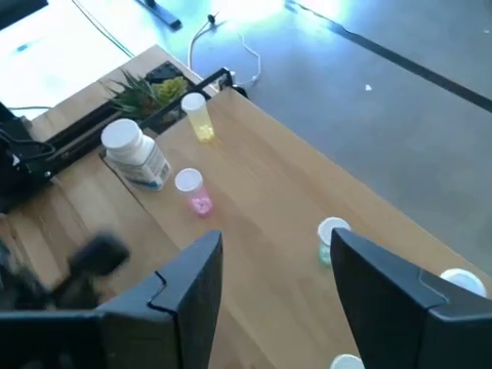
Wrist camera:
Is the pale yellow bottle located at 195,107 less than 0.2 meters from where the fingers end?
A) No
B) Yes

A) No

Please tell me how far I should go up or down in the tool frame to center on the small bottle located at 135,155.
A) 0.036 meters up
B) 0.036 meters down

B) 0.036 meters down

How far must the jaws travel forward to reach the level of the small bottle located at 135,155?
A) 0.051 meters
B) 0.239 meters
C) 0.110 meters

B) 0.239 meters

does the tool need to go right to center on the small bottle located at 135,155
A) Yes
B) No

B) No

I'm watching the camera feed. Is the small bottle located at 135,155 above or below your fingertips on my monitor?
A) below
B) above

B) above

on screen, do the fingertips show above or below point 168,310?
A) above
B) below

A) above

